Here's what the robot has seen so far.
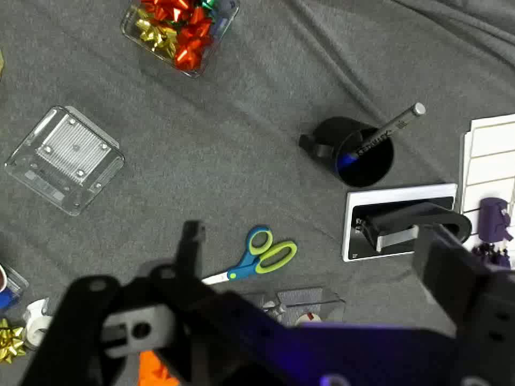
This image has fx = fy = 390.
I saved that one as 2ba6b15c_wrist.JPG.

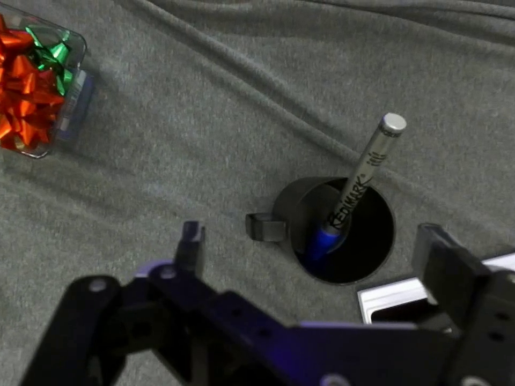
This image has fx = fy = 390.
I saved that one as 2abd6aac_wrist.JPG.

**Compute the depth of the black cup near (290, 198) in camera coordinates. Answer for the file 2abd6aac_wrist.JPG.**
Around 36.8 cm

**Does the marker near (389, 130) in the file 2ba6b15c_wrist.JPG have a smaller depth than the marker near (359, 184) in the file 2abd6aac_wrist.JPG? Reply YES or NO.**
NO

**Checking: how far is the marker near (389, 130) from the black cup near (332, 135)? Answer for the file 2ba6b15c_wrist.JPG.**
Around 7.9 cm

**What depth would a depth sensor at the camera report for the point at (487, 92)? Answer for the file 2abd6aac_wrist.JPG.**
Around 43.1 cm

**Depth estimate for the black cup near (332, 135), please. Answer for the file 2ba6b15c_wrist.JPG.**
Around 55.5 cm

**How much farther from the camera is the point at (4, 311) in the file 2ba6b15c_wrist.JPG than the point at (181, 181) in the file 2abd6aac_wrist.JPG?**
18.8 cm

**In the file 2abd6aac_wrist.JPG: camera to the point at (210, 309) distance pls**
Around 9.0 cm

